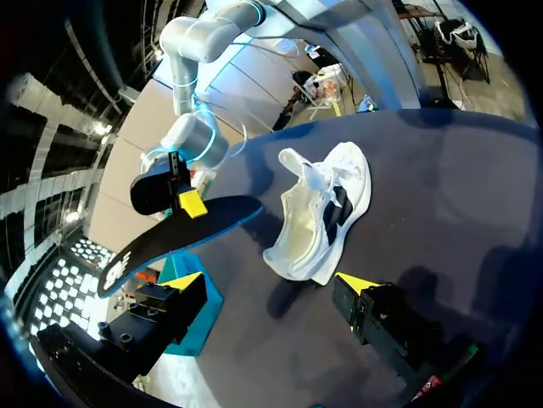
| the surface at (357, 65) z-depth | 18.5 in |
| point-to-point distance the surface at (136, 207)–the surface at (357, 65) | 32.3 in |
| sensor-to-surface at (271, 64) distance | 81.6 in |
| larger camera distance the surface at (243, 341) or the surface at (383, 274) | the surface at (243, 341) |
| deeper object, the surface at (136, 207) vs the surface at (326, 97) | the surface at (326, 97) |
